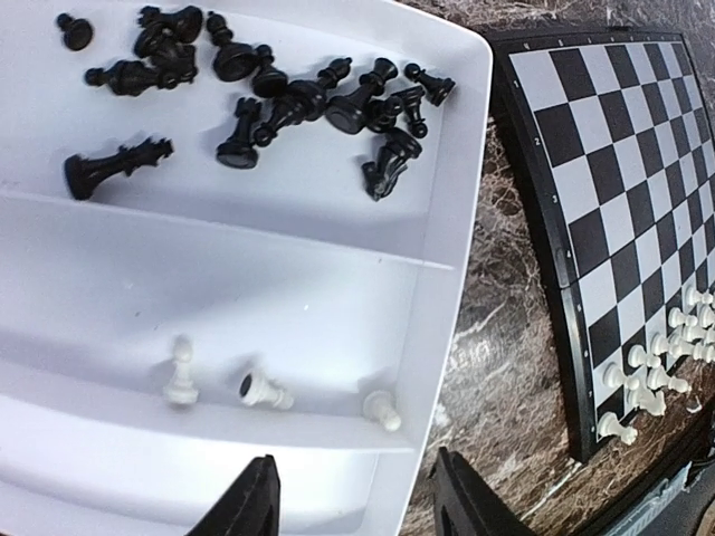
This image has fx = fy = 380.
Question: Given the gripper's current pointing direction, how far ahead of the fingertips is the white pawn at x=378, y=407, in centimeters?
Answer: 7.0 centimeters in the pointing direction.

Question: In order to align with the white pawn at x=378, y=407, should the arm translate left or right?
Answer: Looks like right.

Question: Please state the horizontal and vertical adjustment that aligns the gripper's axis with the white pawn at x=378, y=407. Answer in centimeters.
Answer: Shift 1.1 centimeters to the right and 4.3 centimeters down.

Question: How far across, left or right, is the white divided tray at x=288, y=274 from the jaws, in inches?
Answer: 1.1 inches to the left, roughly.

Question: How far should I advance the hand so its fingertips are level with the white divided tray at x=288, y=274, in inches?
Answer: Looks like 3.3 inches.

